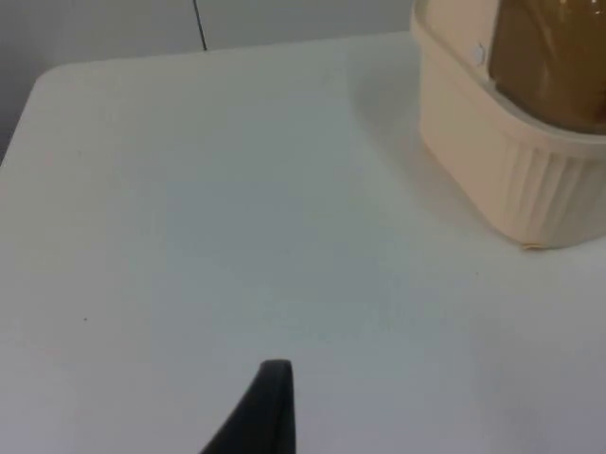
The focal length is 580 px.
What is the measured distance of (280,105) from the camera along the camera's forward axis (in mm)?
658

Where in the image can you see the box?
[502,162]

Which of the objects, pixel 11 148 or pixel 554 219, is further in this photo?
pixel 11 148

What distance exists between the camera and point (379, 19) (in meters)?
0.74

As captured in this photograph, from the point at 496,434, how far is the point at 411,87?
41.5 centimetres

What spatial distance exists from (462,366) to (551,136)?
17.0 centimetres

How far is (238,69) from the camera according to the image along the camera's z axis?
0.72 metres

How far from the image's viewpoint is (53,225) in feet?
1.78

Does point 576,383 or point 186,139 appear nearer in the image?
point 576,383

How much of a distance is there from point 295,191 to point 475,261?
0.18m

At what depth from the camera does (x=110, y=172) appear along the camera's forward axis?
59.2 cm

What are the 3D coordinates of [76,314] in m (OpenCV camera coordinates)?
(-0.185, 0.062, 0.469)

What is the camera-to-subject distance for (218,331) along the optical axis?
44.9 centimetres

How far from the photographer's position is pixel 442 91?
51.0 centimetres

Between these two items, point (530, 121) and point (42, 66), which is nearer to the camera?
point (530, 121)

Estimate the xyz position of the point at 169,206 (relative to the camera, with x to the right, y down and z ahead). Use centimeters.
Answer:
(-13.0, -2.9, 55.2)

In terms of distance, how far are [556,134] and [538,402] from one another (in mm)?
181

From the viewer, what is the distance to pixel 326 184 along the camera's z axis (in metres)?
0.56
